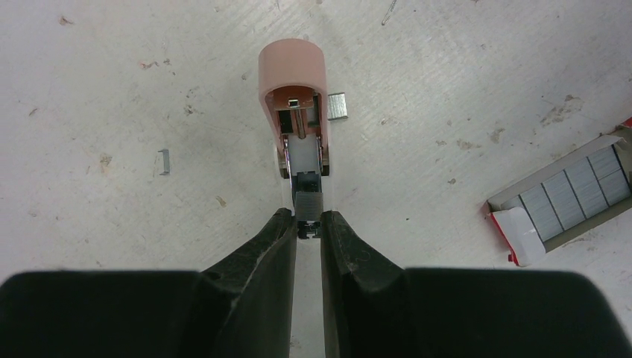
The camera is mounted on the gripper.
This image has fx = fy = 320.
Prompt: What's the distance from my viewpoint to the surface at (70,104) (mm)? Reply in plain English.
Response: It's roughly 167 millimeters from the lens.

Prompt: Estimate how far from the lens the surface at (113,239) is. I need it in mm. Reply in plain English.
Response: Looks like 185 millimeters.

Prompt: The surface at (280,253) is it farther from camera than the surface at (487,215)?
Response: no

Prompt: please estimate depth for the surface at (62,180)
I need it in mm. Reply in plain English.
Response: It's about 177 millimeters away.

